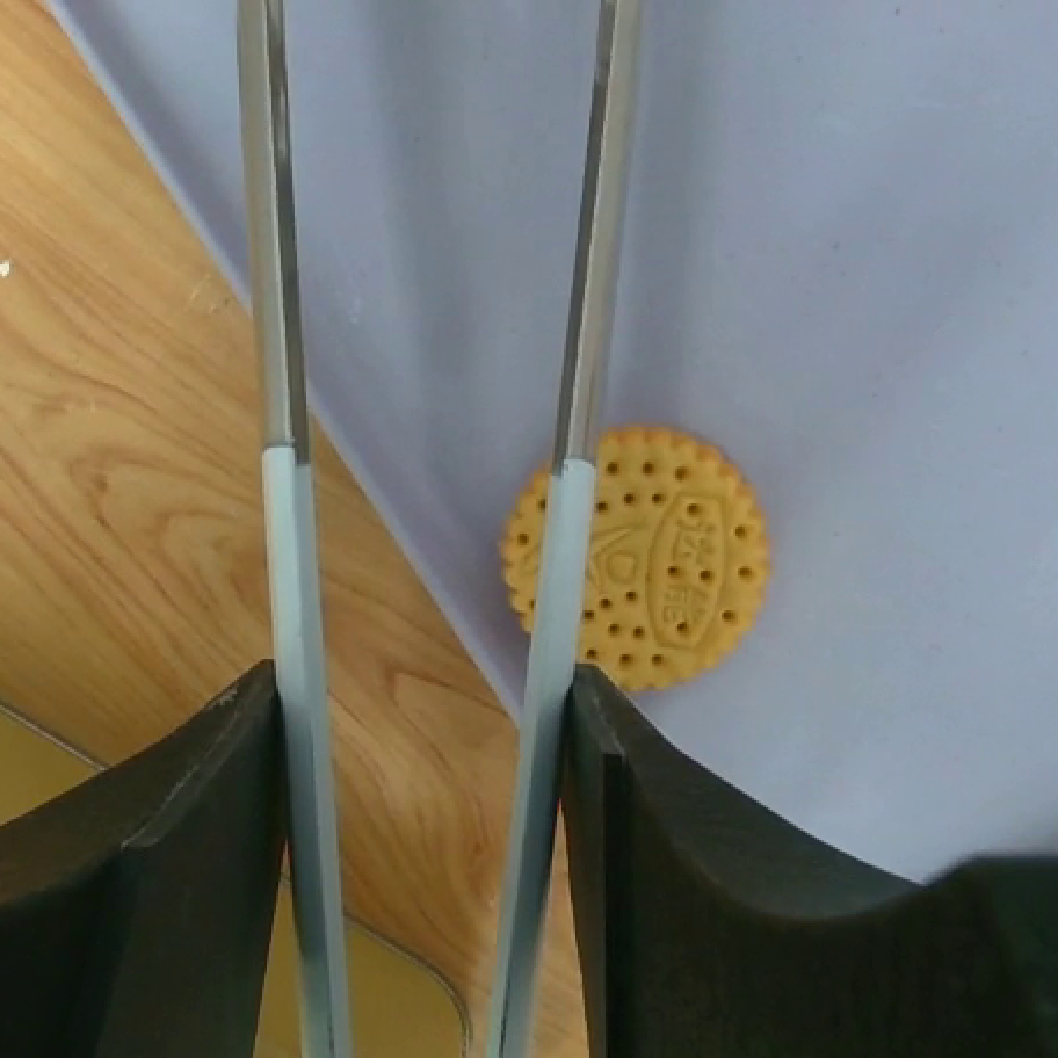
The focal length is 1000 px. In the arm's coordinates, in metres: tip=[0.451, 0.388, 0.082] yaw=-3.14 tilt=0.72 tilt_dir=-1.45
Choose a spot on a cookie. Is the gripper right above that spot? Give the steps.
Cookie: at (678, 555)
Where the gripper would land: (464, 615)
Error right in the image ~ 0.039 m
Error up in the image ~ 0.014 m
Image right, in the arm's axes = (cos(yaw), sin(yaw)) = (cos(-3.14), sin(-3.14)) = (-1.000, -0.002)
Image up, in the arm's axes = (-sin(yaw), cos(yaw)) = (0.002, -1.000)
Move = error right * image right + error up * image up = 0.039 * (-1.000, -0.002) + 0.014 * (0.002, -1.000) = (-0.039, -0.014) m
Goal = tip + move = (0.451, 0.388) + (-0.039, -0.014) = (0.412, 0.374) m
Distance to move = sqrt((-0.039)**2 + (-0.014)**2) = 0.041 m
Lined up (within 0.02 m)? 0.041 >= 0.02, so no
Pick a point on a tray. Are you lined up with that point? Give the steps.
Tray: at (1040, 265)
Where the gripper would land: (464, 615)
Error right in the image ~ 0.100 m
Error up in the image ~ 0.065 m
Image right, in the arm's axes = (cos(yaw), sin(yaw)) = (cos(-3.14), sin(-3.14)) = (-1.000, -0.002)
Image up, in the arm's axes = (-sin(yaw), cos(yaw)) = (0.002, -1.000)
Move = error right * image right + error up * image up = 0.100 * (-1.000, -0.002) + 0.065 * (0.002, -1.000) = (-0.100, -0.065) m
Goal = tip + move = (0.451, 0.388) + (-0.100, -0.065) = (0.351, 0.323) m
Distance to move = sqrt((-0.100)**2 + (-0.065)**2) = 0.119 m
Lined up (within 0.02 m)? 0.119 >= 0.02, so no
